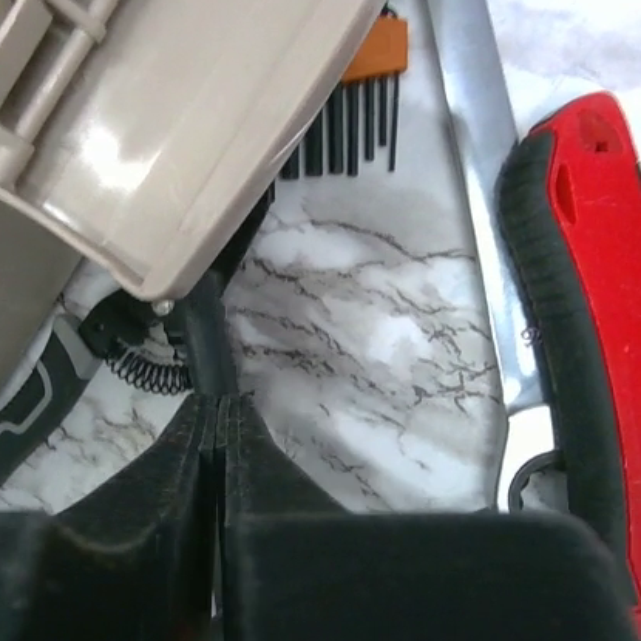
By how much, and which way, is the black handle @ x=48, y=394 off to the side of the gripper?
5.8 cm left
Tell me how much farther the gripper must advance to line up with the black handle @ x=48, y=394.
3.0 cm
